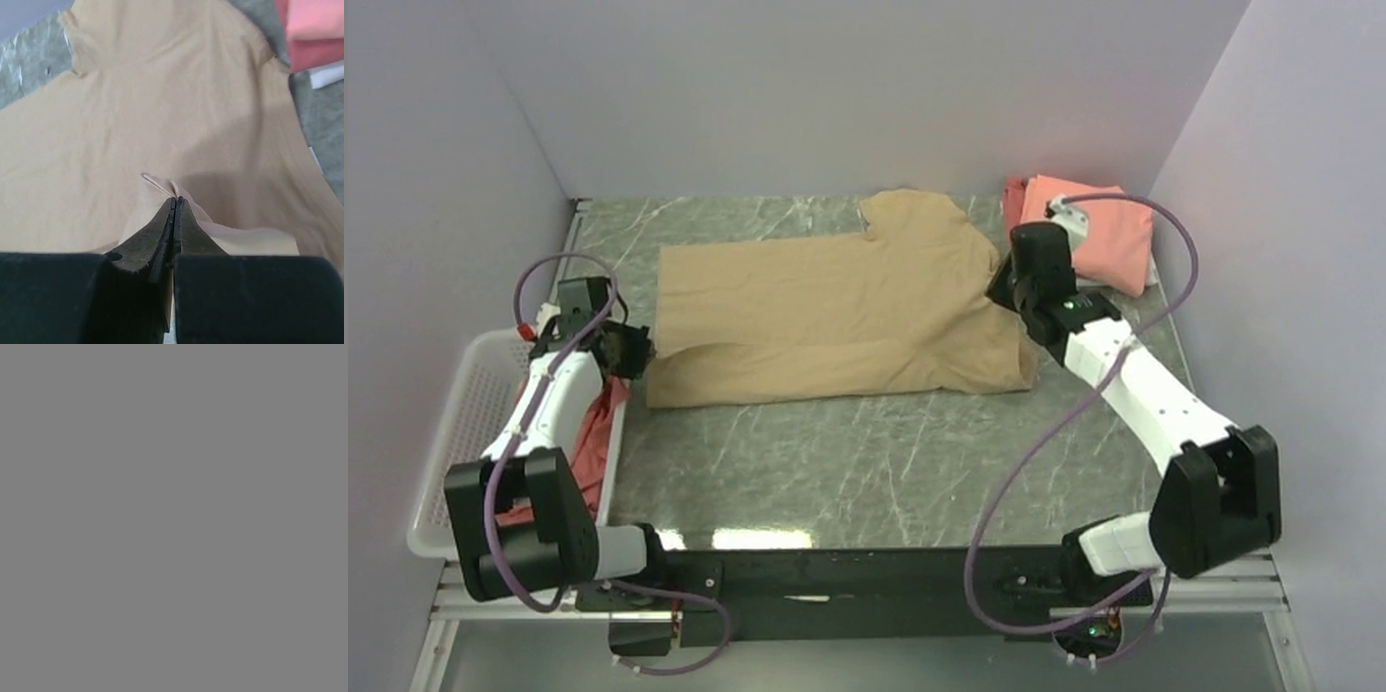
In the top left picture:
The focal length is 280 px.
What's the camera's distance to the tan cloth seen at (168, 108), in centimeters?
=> approx. 34.2 centimeters
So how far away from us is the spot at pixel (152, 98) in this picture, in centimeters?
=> approx. 35.1 centimeters
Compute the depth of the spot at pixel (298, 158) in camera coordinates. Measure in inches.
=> approx. 11.0 inches
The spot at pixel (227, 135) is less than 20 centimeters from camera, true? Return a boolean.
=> false
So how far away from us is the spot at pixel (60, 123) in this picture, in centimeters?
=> approx. 40.7 centimeters
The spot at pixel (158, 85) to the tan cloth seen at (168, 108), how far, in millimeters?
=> approx. 33 millimeters
